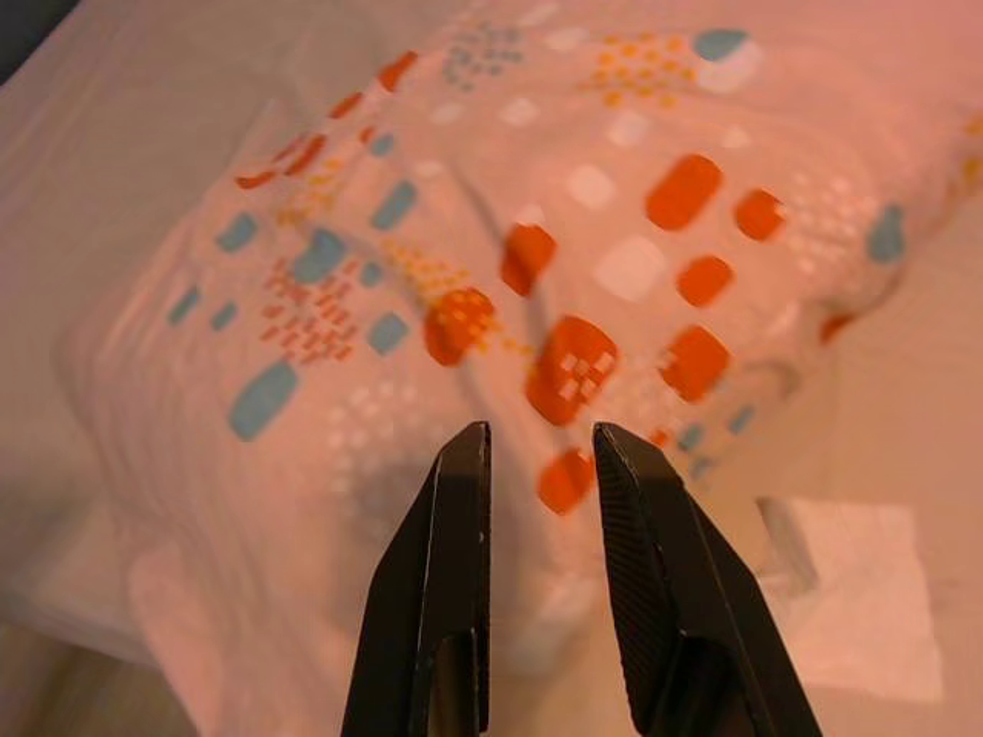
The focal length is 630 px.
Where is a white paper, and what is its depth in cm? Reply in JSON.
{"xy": [853, 590], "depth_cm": 32.0}
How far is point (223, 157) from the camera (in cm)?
59.9
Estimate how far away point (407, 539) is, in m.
0.083
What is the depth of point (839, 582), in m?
0.322
